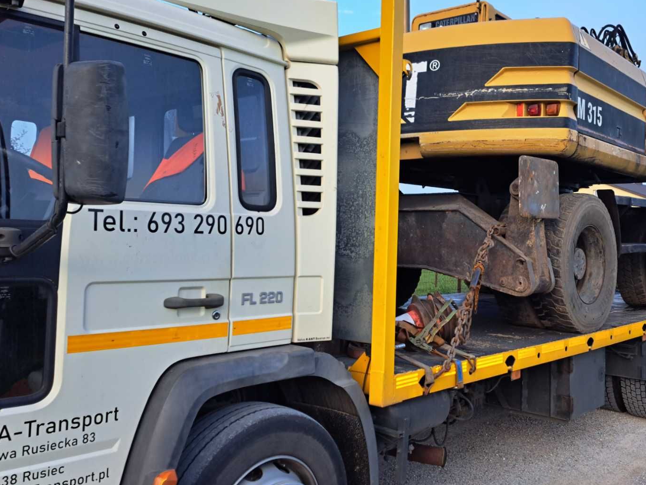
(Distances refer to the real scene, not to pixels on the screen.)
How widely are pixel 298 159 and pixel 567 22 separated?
8.48 ft

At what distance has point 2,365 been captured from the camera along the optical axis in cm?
218

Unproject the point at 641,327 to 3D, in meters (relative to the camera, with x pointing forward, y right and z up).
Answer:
(5.74, 2.77, -0.74)

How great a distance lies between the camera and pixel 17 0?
223 cm

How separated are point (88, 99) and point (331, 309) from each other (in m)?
1.56

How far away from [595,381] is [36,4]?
189 inches

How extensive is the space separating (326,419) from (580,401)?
8.95 feet

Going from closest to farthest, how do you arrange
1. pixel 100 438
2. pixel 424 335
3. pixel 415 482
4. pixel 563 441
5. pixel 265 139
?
1. pixel 100 438
2. pixel 265 139
3. pixel 424 335
4. pixel 415 482
5. pixel 563 441

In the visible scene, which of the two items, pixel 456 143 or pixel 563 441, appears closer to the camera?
pixel 456 143

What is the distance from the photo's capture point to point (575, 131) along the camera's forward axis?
461 cm

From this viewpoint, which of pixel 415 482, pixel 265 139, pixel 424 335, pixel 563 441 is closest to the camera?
pixel 265 139

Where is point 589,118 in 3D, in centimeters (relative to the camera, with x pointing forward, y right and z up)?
(490, 198, 93)

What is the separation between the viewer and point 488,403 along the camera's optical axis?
5399 millimetres

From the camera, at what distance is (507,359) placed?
4083mm

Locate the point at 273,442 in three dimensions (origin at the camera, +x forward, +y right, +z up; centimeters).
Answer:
(281, -20, -81)

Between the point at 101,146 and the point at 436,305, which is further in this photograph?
the point at 436,305

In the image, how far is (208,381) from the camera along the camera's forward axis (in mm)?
2621

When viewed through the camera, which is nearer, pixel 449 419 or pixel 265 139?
pixel 265 139

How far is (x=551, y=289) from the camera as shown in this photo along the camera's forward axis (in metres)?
4.49

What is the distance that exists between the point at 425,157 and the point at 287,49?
2252mm

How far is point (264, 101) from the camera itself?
3.00 meters

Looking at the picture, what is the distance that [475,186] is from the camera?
5945 millimetres

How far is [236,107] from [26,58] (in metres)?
0.84
